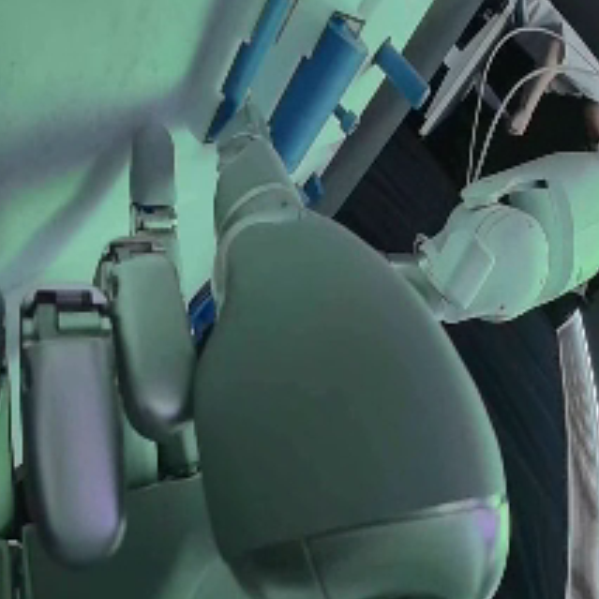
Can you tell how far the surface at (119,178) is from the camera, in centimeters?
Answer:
Close to 12.3 cm.
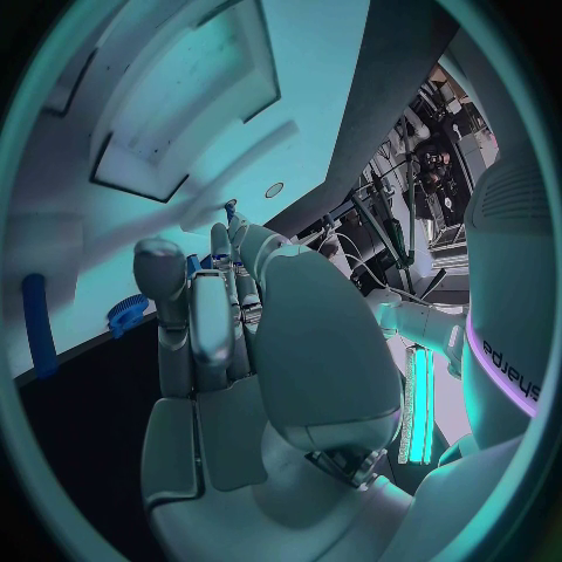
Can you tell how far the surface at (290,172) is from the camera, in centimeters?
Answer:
Close to 15.4 cm.
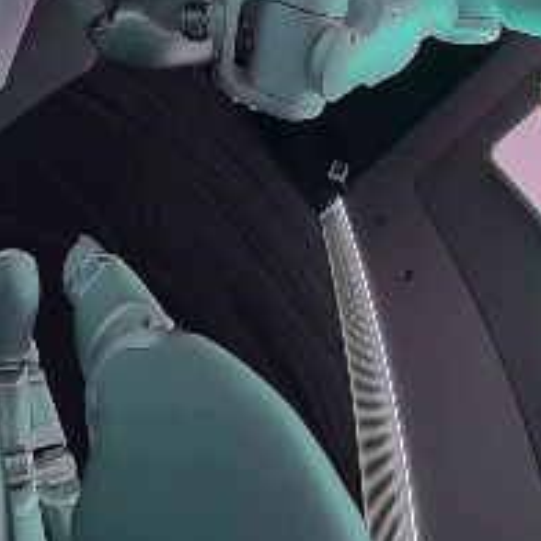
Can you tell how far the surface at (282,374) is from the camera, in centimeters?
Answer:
Close to 156.9 cm.
